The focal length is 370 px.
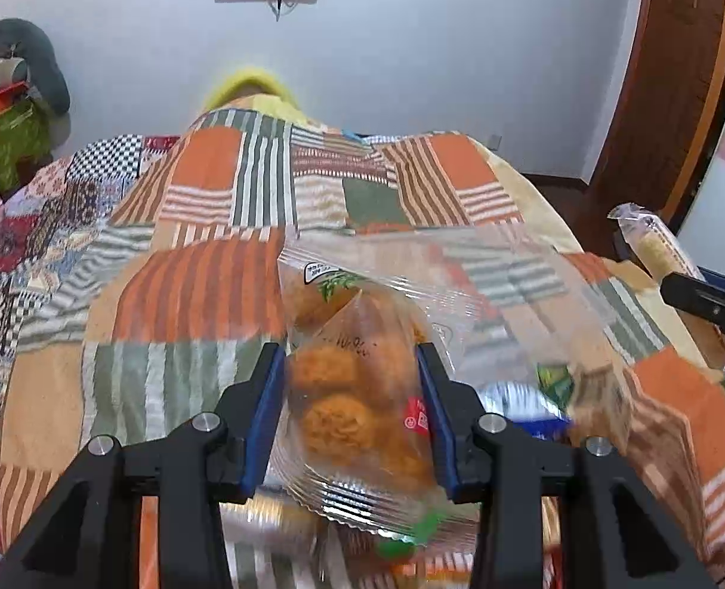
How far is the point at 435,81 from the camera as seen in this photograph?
149.5 centimetres

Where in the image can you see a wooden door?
[667,71]

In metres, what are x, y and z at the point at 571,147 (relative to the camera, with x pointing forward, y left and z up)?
(1.961, -1.376, 0.921)

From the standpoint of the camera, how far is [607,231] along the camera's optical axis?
181.1cm

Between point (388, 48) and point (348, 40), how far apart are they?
0.608 ft

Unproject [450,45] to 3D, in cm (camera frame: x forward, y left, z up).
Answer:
(137.2, -41.8, 113.8)

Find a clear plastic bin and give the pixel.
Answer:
[477,262]

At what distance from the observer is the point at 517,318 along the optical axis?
369 millimetres

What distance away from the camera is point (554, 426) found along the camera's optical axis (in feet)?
0.665

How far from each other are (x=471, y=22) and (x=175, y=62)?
133.6cm

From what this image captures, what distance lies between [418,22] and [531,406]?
64.72 inches

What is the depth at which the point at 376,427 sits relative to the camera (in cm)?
9.5

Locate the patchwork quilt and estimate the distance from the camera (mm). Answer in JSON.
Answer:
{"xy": [208, 292], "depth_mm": 331}

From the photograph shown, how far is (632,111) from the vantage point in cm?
156.7

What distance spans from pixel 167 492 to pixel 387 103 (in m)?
1.742

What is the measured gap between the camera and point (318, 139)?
2.559 feet

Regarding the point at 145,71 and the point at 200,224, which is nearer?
the point at 200,224

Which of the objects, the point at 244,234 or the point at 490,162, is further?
the point at 490,162

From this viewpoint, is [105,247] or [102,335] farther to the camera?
[105,247]

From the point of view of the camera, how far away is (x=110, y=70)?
3.429 ft
